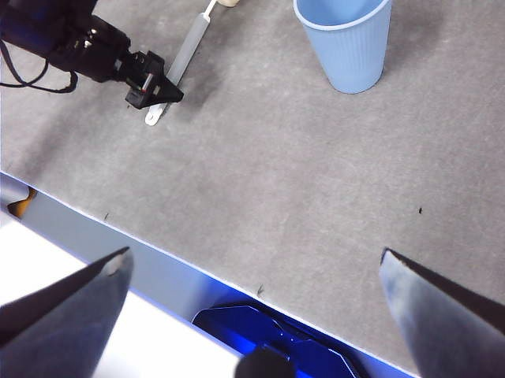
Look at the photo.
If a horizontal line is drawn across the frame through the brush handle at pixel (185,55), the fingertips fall below it.
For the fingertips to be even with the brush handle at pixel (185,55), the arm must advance 384mm.
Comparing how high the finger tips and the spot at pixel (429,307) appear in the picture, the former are higher.
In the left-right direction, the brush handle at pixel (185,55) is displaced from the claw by 95mm left.
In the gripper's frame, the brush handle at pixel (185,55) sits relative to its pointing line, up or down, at 65mm up.
